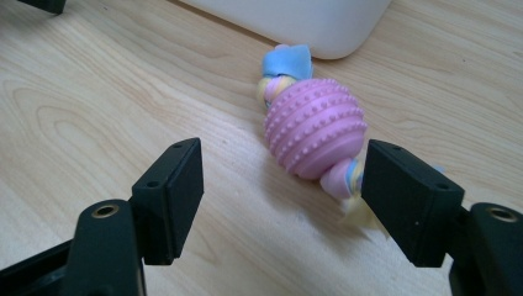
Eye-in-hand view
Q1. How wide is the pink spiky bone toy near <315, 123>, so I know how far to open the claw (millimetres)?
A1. Best guess: 52 millimetres.

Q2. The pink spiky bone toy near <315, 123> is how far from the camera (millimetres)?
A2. That's 130 millimetres.

